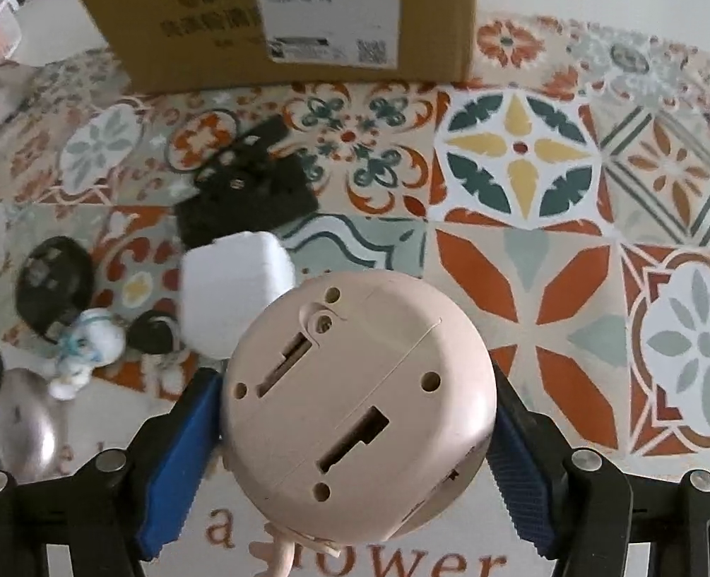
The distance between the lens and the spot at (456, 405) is 9 centimetres.
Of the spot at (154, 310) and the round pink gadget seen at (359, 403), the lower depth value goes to the round pink gadget seen at (359, 403).
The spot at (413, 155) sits 21 centimetres from the camera.
